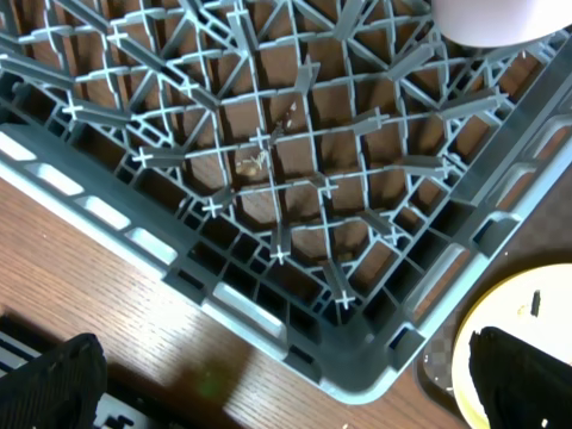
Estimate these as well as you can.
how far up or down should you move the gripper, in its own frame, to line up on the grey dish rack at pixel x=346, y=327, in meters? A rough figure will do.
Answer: 0.16m down
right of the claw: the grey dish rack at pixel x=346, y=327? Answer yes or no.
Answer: Yes
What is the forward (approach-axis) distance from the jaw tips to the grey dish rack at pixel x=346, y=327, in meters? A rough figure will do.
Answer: Roughly 0.19m
